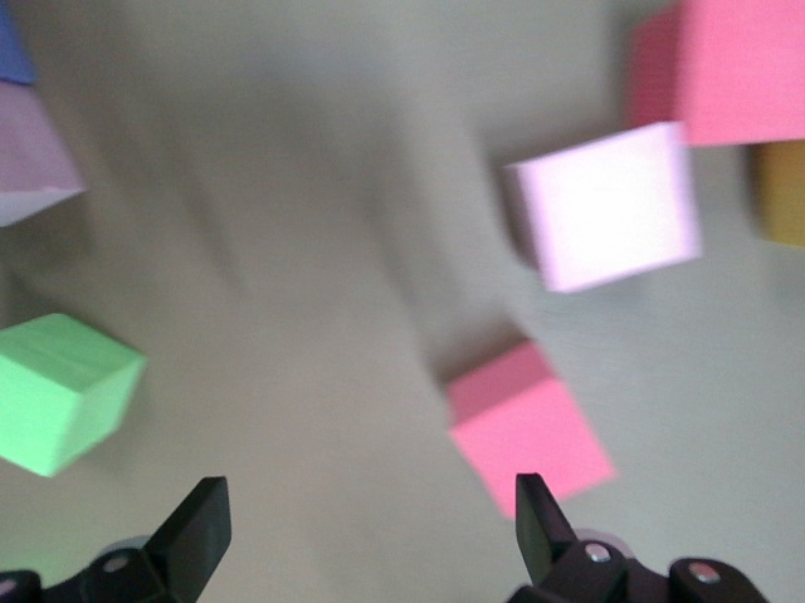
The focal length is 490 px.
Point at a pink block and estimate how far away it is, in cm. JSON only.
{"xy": [518, 421], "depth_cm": 23.7}
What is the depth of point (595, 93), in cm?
25.1
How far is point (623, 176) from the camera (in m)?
0.206
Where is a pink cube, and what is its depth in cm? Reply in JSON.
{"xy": [717, 68], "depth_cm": 19.4}
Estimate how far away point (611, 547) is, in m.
0.105
